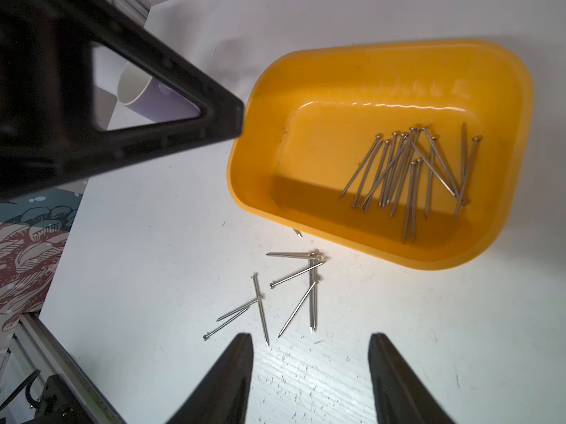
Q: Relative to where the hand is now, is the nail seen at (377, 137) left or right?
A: Right
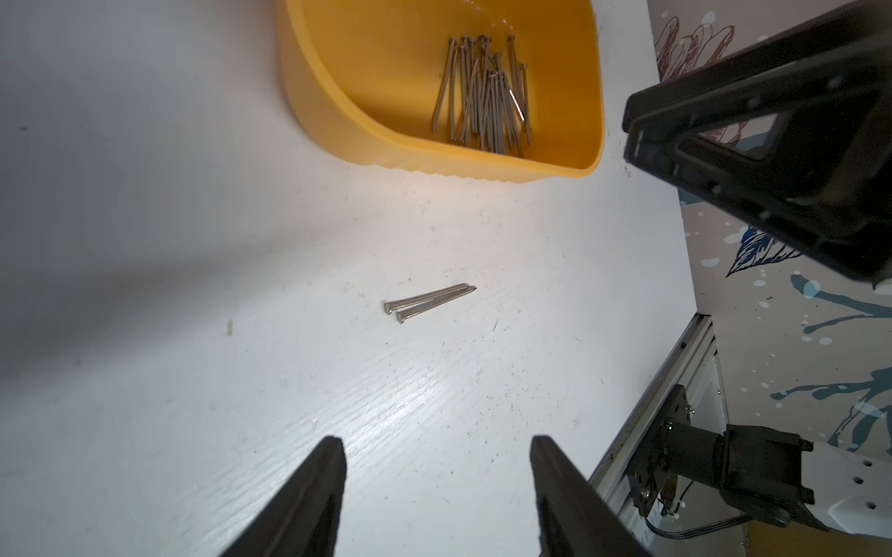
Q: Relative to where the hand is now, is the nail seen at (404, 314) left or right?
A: Left
